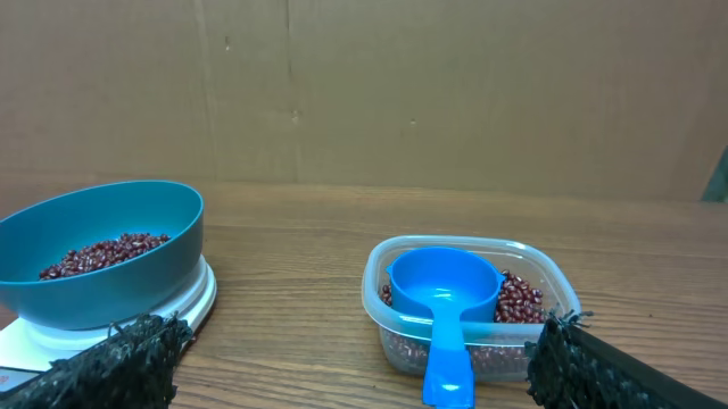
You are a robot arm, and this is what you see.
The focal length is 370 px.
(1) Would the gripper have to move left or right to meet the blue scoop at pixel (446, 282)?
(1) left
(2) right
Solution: 2
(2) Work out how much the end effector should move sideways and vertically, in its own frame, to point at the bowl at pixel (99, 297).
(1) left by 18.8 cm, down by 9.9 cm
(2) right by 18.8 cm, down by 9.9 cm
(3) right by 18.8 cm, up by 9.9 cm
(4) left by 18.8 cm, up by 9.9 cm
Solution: 1
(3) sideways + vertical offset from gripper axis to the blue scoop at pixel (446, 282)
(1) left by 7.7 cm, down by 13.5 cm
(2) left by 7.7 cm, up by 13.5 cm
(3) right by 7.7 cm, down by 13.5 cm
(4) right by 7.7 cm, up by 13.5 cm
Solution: 3
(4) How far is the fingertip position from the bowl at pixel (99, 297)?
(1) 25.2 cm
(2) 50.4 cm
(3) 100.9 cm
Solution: 1
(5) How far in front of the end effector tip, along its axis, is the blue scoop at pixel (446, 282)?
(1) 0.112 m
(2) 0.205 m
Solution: 2
